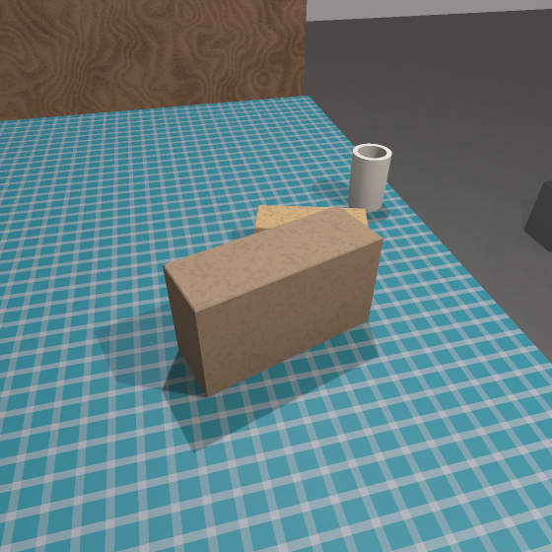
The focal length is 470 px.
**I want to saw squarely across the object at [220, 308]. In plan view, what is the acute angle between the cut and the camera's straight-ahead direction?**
approx. 32 deg

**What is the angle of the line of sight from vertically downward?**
approx. 50 deg

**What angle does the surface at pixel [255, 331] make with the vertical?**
approx. 0 deg

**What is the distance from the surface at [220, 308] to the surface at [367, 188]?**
approx. 9.1 inches

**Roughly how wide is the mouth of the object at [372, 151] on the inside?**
approx. 1.0 inches

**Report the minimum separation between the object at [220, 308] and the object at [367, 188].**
approx. 4.4 inches

